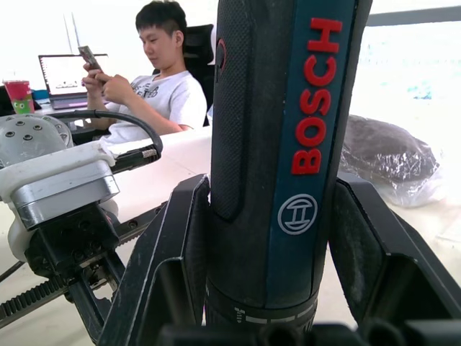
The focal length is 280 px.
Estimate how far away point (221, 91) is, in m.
0.069
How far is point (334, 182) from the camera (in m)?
0.075
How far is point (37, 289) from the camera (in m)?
0.163
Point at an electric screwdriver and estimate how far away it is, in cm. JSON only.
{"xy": [287, 53], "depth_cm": 5.9}
